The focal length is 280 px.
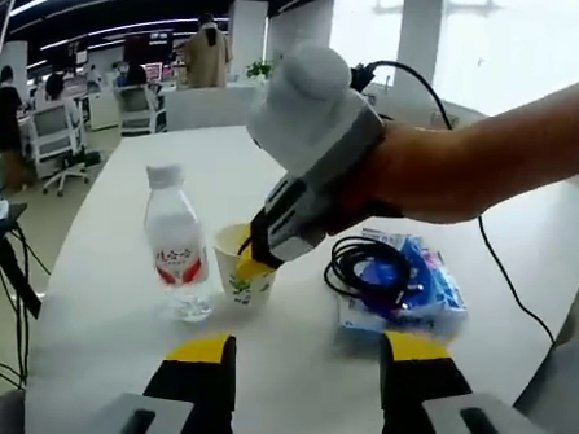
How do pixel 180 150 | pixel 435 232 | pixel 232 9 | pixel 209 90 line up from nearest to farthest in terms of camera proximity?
1. pixel 435 232
2. pixel 180 150
3. pixel 209 90
4. pixel 232 9

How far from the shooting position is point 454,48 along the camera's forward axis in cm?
213.3

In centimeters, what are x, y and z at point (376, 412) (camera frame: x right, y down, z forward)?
(7.5, 17.7, 19.1)

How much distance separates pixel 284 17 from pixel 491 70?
207.85 inches

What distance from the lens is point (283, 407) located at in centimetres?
19.8

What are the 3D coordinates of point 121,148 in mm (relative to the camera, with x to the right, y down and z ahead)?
(-603, -242, 819)

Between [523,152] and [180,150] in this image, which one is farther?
[180,150]

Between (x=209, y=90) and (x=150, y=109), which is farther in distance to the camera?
(x=150, y=109)

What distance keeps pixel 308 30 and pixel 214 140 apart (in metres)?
5.113

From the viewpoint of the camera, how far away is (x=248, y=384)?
8.55 inches

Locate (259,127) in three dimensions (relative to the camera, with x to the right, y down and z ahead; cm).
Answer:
(-1.8, -5.3, 15.7)

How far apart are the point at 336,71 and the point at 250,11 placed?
6.401 metres

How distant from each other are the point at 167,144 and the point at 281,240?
809mm

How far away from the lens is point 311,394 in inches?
8.30

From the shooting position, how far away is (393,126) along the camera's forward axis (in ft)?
0.543

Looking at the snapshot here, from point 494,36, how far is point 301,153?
9.825 feet

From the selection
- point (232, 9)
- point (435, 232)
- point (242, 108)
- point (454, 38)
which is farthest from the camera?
point (232, 9)

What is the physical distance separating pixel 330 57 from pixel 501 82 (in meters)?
2.813

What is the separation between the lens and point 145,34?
2404 mm

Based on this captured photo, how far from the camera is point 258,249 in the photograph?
0.702 ft

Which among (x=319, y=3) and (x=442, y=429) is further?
(x=319, y=3)

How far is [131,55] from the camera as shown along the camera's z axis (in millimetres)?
2426

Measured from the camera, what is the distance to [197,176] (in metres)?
0.610
